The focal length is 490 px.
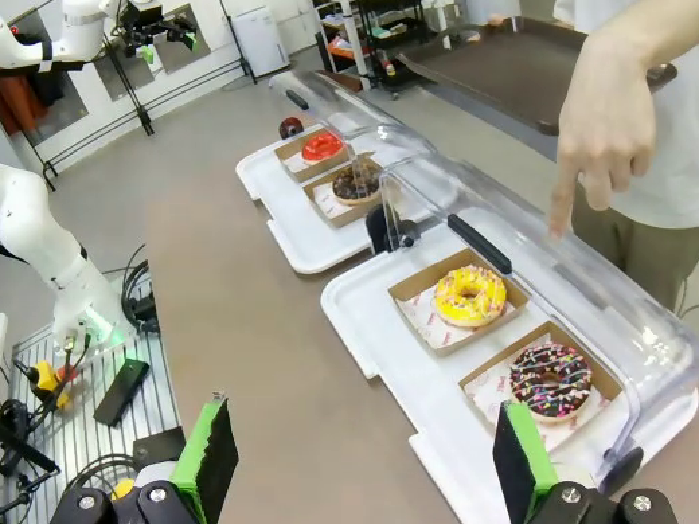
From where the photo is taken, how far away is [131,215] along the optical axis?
2.88 m

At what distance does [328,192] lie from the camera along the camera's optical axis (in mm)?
902

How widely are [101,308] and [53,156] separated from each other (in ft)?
11.77

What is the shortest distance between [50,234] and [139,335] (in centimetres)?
30.1

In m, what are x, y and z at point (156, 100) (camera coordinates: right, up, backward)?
(-1.707, 1.454, -3.960)

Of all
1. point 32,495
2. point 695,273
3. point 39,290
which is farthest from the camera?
point 39,290

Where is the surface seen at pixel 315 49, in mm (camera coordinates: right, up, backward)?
(-319, 2022, -4331)

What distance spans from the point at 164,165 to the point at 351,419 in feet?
10.18

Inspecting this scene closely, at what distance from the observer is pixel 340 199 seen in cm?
86.0

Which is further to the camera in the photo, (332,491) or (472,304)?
(472,304)

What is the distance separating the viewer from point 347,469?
0.53 m

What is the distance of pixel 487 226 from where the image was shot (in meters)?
0.47

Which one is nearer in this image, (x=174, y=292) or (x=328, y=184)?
(x=174, y=292)

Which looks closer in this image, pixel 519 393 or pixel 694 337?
pixel 694 337

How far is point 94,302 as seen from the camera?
962mm

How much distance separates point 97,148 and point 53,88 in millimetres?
734

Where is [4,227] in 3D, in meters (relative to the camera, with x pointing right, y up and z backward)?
(-0.629, 0.069, -0.736)

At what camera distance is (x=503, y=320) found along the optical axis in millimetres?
594

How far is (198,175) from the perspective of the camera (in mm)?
1136

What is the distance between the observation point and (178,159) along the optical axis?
3283 millimetres

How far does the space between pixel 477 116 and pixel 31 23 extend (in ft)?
11.21

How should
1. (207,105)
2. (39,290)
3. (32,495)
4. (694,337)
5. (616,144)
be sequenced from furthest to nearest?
(207,105), (39,290), (32,495), (694,337), (616,144)

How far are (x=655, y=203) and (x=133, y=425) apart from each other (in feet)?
3.32
